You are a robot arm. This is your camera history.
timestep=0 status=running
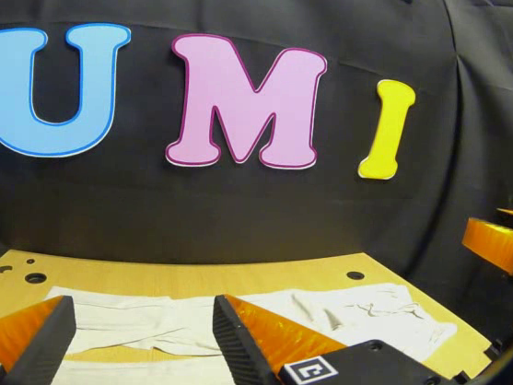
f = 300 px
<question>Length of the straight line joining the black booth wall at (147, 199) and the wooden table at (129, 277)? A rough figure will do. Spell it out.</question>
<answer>twenty-four centimetres</answer>
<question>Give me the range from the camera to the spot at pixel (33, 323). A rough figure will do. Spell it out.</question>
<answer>nine centimetres</answer>
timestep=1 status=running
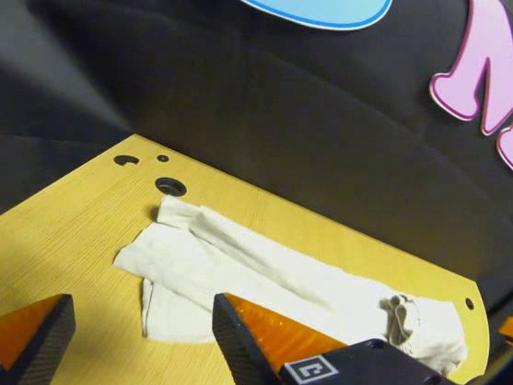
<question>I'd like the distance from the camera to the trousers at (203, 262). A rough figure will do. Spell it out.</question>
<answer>thirty-five centimetres</answer>
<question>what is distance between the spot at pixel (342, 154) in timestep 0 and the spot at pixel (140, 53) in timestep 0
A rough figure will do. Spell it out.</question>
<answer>fifty-two centimetres</answer>
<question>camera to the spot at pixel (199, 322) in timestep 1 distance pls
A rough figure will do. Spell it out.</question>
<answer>twenty-eight centimetres</answer>
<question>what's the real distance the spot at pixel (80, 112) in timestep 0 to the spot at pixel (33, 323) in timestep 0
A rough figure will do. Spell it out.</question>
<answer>fifty-one centimetres</answer>
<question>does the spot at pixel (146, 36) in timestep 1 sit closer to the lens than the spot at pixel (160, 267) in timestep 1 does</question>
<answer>no</answer>
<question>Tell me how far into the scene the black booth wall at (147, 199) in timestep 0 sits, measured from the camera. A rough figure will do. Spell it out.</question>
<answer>sixty centimetres</answer>
